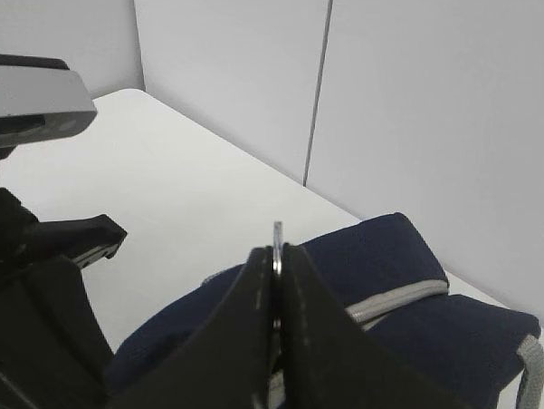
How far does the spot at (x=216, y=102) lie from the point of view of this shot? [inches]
roughly 27.3 inches

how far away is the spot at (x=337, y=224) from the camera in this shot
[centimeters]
roughly 56.7 centimeters

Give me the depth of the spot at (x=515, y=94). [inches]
roughly 15.0 inches

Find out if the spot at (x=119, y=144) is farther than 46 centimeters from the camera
yep

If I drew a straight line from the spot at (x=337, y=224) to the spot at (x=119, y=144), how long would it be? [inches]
roughly 13.9 inches

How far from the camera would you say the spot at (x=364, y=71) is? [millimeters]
roughly 475 millimeters

